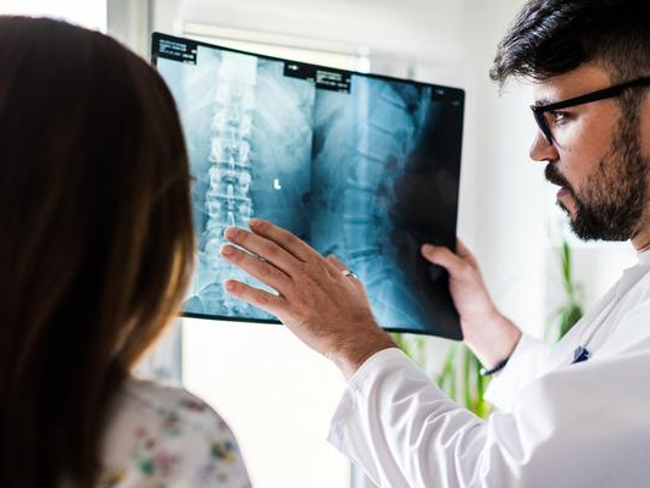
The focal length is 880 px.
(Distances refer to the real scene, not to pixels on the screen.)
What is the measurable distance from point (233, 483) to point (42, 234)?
9.2 inches

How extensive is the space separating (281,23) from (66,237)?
5.33 ft

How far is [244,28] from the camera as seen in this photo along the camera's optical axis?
2108 millimetres

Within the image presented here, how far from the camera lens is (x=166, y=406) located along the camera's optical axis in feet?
2.19

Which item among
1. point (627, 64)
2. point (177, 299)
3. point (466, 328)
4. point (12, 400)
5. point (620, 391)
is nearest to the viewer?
point (12, 400)

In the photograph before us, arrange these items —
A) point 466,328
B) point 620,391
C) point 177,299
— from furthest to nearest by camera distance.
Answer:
1. point 466,328
2. point 620,391
3. point 177,299

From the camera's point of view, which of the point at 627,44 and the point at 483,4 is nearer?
the point at 627,44

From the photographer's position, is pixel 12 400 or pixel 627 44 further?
pixel 627 44

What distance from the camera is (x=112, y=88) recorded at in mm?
662

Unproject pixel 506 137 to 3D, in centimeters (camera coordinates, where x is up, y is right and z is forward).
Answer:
(30, 52, 248)

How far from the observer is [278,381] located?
230 cm

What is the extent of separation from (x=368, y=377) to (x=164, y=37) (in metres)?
0.55

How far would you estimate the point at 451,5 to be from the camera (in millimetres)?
2471

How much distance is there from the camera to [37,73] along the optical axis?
2.10ft

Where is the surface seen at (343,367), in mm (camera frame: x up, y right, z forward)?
(-176, 26, 1245)

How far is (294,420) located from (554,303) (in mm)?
772

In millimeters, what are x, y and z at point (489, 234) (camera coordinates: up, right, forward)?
(27, 480, 2551)

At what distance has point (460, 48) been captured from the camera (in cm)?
250

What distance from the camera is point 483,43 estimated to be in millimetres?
2526

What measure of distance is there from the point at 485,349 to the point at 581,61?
0.57m

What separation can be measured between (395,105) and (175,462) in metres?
0.96

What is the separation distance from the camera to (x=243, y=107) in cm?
132

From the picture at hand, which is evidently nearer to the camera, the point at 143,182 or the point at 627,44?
the point at 143,182
